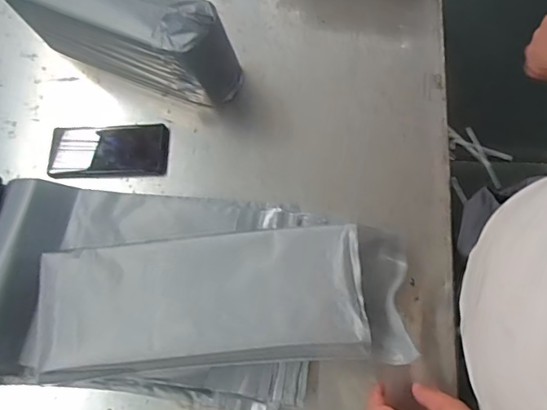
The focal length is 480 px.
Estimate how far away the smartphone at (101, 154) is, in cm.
69.3
